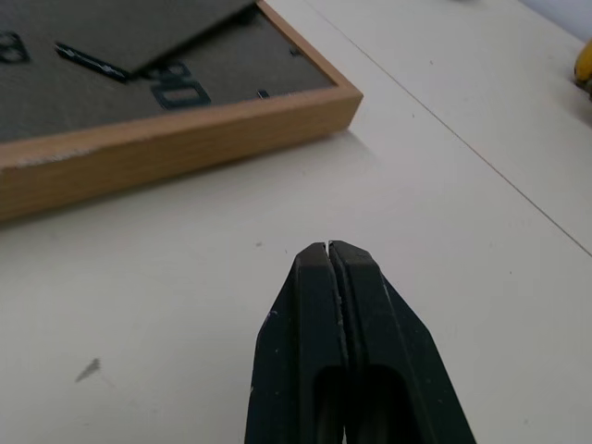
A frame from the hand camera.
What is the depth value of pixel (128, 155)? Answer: 5.0 inches
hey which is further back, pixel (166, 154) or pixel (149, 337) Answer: pixel (166, 154)
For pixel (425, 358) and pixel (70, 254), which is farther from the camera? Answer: pixel (70, 254)
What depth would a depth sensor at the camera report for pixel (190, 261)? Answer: 5.1 inches
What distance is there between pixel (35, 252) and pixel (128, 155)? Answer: 1.7 inches
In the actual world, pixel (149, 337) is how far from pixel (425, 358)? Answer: 3.2 inches
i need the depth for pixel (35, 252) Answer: 4.5 inches
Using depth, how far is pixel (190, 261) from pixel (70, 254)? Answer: 1.5 inches
